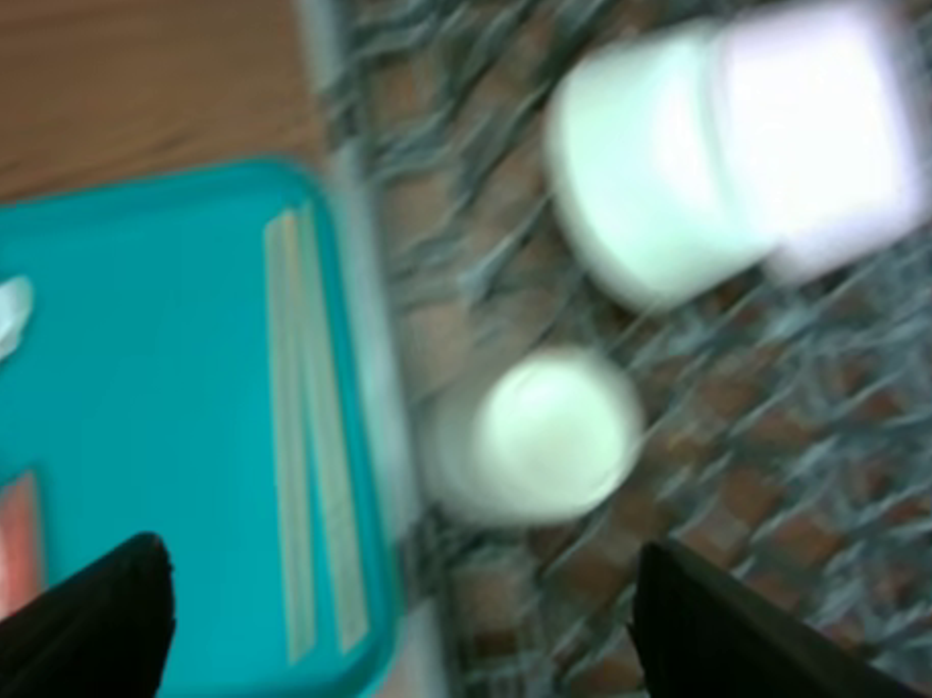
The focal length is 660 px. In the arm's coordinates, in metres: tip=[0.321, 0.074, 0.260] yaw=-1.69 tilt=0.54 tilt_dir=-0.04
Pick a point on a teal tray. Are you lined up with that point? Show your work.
Teal tray: at (125, 409)
Spot straight below the gripper: (425, 450)
Error right in the picture ≈ -0.172 m
Error up in the picture ≈ 0.018 m
Picture right, in the arm's axes = (cos(yaw), sin(yaw)) = (cos(-1.69), sin(-1.69)) = (-0.119, -0.993)
Picture up, in the arm's axes = (-sin(yaw), cos(yaw)) = (0.993, -0.119)
Move = error right * picture right + error up * picture up = -0.172 * (-0.119, -0.993) + 0.018 * (0.993, -0.119) = (0.038, 0.169) m
Goal = tip + move = (0.321, 0.074) + (0.038, 0.169) = (0.359, 0.243) m
Distance to move = sqrt(0.038^2 + 0.169^2) = 0.173 m
Lined up (within 0.02 m)? 0.173 >= 0.02, so no
